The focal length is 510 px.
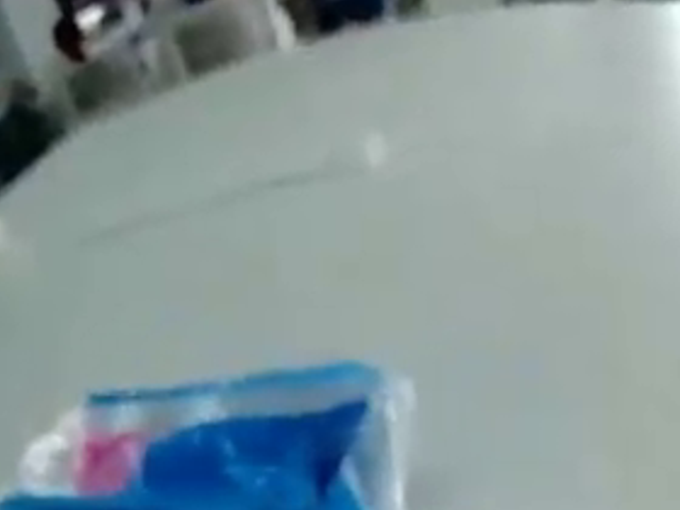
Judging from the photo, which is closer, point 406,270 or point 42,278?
point 406,270

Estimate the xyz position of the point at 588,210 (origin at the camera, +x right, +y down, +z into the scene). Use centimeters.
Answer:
(13.1, -2.9, 25.5)

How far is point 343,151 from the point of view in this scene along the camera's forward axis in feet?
1.32

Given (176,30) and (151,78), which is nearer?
(176,30)

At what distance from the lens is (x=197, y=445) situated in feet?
0.50

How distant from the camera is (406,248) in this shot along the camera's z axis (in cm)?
27.0

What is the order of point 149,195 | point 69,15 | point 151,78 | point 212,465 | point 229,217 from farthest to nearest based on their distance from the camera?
point 151,78 → point 69,15 → point 149,195 → point 229,217 → point 212,465

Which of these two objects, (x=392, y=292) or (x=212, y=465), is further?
(x=392, y=292)

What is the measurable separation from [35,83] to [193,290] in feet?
11.94

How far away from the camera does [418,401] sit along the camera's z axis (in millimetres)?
185

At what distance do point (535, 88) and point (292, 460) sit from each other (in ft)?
1.32

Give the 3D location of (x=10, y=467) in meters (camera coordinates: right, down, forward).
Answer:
(-0.183, 0.105, 0.224)

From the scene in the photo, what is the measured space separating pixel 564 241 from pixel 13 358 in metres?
0.37

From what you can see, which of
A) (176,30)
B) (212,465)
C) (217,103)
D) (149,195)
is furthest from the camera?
(176,30)

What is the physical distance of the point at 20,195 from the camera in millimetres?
782

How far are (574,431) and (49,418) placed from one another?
0.861 ft

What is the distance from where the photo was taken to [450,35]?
680mm

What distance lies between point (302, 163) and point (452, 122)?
0.12m

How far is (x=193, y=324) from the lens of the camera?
0.892ft

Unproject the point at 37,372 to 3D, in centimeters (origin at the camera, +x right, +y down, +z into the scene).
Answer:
(-19.8, 6.7, 29.0)

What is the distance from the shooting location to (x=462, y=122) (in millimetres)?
391

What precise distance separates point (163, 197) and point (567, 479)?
0.41 metres

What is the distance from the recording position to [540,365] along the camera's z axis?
18.2 centimetres
